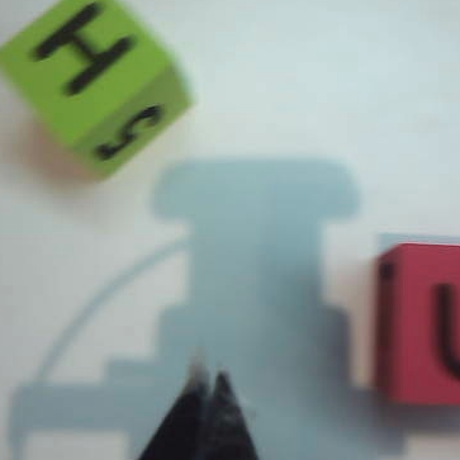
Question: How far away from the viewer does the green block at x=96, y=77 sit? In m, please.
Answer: 0.214 metres.

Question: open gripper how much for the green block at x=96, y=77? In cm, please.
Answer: 6.5 centimetres.

